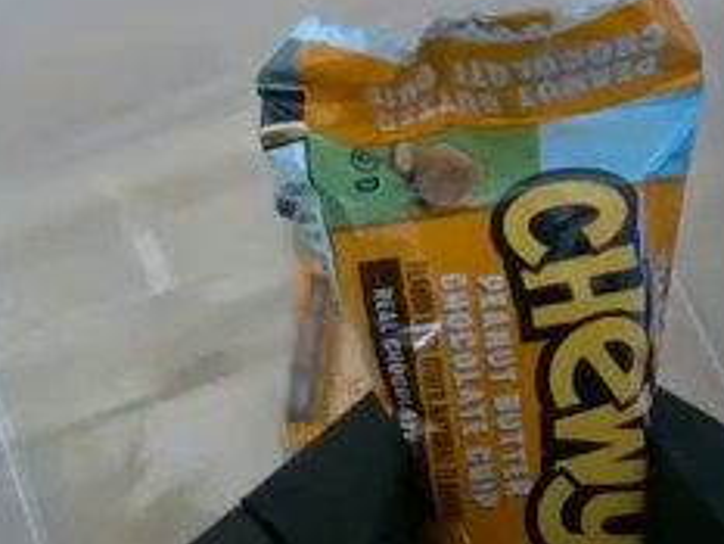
(1) Who's closer to the camera, the spot at (588,387) or the spot at (113,390)? Return JSON.
Solution: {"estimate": "spot at (588,387)"}
(2) From the camera, how far is the spot at (234,91) in inches? No need to be exact. Return JSON.
Solution: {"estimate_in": 7}
(3) What's the z-distance of the green-tan Chewy bar located at (504,349) from the camera in inches? No need to be exact. Return JSON.
Solution: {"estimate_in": 3}
